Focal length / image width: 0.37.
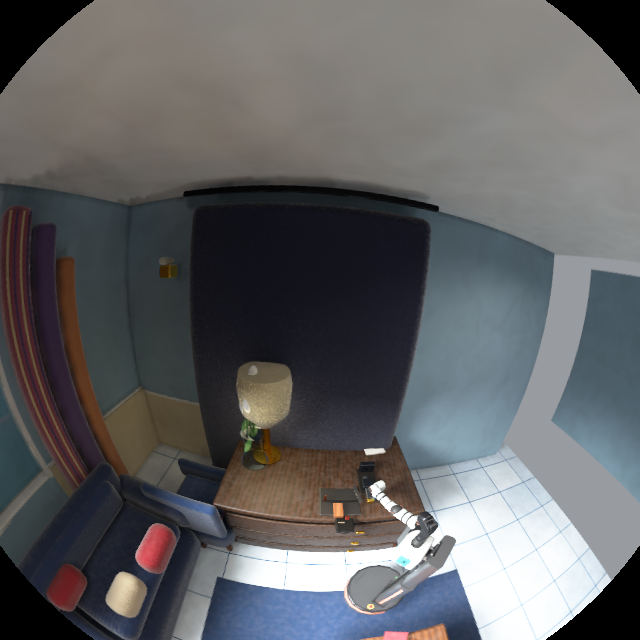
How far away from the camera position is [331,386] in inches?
75.46

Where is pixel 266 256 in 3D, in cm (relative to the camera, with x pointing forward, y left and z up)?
(167.8, 39.7, 47.1)

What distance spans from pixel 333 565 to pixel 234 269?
280.3 centimetres

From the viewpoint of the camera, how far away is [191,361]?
88.59 inches

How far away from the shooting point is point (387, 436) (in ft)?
6.734

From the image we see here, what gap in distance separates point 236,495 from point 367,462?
113.7 cm

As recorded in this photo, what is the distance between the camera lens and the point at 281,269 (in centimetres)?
170.1

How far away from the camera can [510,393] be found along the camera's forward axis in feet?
7.812

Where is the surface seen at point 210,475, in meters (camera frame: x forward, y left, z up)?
(1.780, 1.069, -1.518)

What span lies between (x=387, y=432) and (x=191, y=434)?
2386mm

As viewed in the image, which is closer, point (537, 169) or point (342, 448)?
point (537, 169)

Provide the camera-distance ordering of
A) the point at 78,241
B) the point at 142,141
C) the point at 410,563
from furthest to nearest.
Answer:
1. the point at 78,241
2. the point at 142,141
3. the point at 410,563

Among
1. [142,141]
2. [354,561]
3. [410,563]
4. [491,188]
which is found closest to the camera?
[410,563]

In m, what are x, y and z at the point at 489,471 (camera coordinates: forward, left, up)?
(2.337, -2.508, -2.242)

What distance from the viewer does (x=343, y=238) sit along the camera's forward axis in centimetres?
164.9

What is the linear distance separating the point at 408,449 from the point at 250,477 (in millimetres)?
1952

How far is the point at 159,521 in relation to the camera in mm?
1061

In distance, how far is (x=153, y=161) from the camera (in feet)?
3.267

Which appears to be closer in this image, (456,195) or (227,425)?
(456,195)

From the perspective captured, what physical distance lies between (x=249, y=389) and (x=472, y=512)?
2.980 meters

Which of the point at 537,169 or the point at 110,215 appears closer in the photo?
the point at 537,169

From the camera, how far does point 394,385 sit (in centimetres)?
191.9

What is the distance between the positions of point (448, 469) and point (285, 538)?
8.045ft
